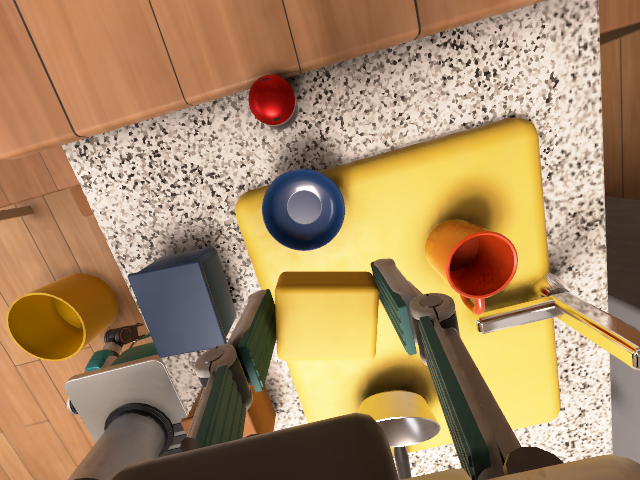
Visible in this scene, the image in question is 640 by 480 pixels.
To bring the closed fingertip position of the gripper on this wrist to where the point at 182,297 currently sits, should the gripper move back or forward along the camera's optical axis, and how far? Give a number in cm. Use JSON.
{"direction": "forward", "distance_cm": 21.9}

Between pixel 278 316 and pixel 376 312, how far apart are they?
52 millimetres

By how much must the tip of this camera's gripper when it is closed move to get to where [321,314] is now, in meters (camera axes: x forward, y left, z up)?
(-0.008, 0.002, -0.002)

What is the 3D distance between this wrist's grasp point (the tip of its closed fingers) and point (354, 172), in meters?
0.266

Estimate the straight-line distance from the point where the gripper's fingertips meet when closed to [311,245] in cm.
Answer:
22.1

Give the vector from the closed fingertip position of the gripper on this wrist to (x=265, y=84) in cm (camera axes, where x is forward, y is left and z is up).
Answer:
(16.2, 6.1, 20.3)

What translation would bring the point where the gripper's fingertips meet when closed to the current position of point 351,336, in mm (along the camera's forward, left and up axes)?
(-4, -14, -15)

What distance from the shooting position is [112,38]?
344 mm

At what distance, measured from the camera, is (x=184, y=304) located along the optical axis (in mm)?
390

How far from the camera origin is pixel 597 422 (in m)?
0.539

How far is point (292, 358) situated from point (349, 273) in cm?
5.6

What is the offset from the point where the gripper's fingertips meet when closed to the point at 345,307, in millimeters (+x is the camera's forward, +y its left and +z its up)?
(-8, -10, 2)

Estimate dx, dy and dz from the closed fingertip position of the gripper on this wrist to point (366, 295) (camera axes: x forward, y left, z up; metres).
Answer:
(-0.010, -0.021, 0.008)

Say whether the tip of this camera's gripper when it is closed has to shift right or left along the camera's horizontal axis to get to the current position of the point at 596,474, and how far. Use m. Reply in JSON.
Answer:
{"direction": "right", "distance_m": 0.033}

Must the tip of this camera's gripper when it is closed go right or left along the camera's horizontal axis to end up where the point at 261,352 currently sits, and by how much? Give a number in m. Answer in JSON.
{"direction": "left", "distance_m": 0.031}

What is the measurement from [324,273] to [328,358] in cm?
4.6

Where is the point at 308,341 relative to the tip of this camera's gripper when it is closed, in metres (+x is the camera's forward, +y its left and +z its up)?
(-0.004, 0.009, -0.018)

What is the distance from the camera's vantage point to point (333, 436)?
31mm

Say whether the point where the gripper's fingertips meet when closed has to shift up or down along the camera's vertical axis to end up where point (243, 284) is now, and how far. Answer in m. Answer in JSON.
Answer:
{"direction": "down", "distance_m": 0.030}

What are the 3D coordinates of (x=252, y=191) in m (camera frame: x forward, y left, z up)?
(0.420, 0.092, 0.066)
